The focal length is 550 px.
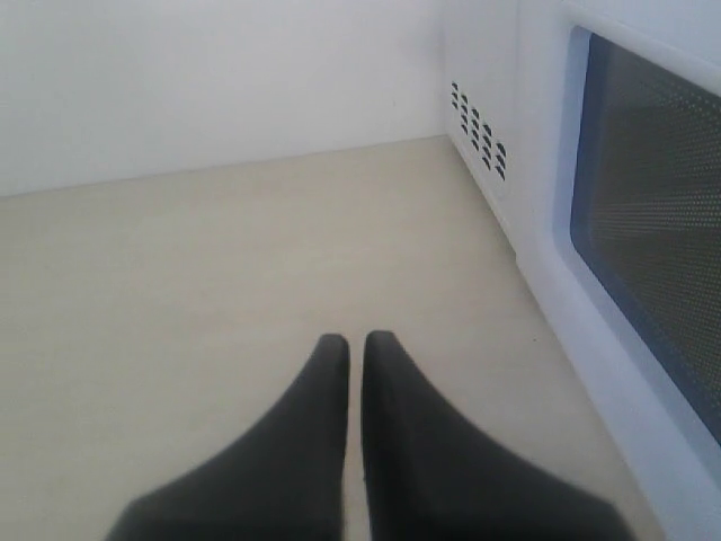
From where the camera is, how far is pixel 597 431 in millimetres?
300

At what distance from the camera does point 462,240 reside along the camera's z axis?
1.512ft

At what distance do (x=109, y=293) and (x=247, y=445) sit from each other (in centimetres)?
43.6

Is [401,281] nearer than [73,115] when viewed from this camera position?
Yes

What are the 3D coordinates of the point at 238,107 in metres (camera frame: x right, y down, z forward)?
(-0.129, -0.147, 0.595)

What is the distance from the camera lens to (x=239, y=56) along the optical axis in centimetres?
56.4

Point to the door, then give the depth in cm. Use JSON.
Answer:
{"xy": [653, 260], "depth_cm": 25.1}

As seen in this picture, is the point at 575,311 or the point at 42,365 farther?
the point at 42,365

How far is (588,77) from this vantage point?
285 mm

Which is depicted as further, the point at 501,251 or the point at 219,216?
the point at 219,216

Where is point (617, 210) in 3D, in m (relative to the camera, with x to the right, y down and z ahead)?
(0.129, -0.017, 0.278)

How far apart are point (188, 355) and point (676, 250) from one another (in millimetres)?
305

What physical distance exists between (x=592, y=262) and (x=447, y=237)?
0.164 m

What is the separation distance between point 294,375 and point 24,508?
16.2 centimetres

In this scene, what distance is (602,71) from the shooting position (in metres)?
0.273

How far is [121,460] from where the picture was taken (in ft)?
1.061

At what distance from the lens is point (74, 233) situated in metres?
0.555

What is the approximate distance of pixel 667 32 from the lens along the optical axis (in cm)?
19.3
